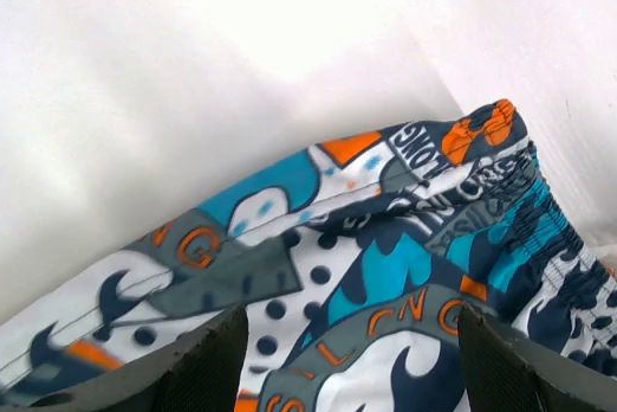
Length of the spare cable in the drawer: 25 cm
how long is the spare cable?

25 cm

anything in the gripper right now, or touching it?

Looks like it's at the patterned fabric; grip unclear

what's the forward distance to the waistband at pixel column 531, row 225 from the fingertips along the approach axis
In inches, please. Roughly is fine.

~3 inches

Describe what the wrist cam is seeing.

A crumpled piece of patterned fabric lies on a plain white surface. The print mixes navy, teal, grey, white and orange with lettering, dots and wave shapes. Two dark gripper fingers come in from the bottom of the frame.

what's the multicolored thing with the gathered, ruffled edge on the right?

It's a printed fabric item, likely a garment with an elasticated edge.

